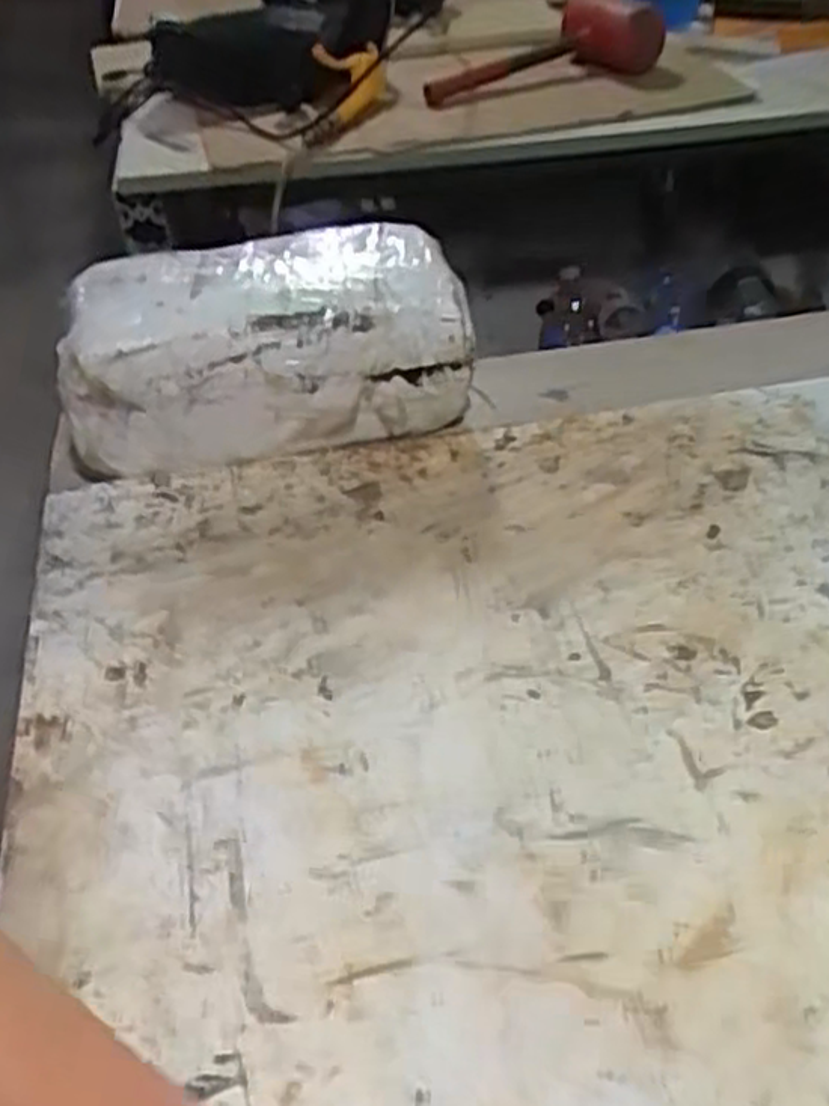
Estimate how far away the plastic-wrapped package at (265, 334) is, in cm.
69.0
